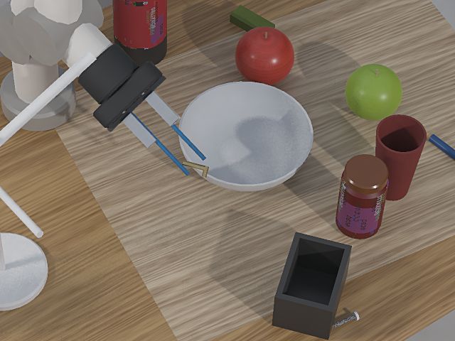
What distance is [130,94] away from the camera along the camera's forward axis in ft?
6.38

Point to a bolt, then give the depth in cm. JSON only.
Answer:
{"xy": [348, 319], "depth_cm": 194.5}

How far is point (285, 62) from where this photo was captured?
84.32 inches

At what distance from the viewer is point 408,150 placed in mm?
2049

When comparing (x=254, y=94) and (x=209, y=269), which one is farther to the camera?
(x=254, y=94)

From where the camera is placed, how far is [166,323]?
1.94 m

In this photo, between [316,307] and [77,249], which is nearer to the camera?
[316,307]

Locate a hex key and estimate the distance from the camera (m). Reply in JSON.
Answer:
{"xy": [197, 167], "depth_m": 1.970}

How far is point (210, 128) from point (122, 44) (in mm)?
179

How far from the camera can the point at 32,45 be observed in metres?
1.96

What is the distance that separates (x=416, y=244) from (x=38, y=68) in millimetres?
552

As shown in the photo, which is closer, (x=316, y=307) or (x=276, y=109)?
(x=316, y=307)

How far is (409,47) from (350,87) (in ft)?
0.55

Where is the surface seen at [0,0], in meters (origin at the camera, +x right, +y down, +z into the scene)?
(-0.341, -0.256, 2.317)

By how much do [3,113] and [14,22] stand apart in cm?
21.5

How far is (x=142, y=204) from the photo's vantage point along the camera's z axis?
2.06 m

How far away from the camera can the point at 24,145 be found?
2.11 m

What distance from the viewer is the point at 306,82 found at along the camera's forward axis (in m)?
2.19

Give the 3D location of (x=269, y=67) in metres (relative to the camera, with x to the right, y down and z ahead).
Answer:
(0.058, -0.143, 2.133)
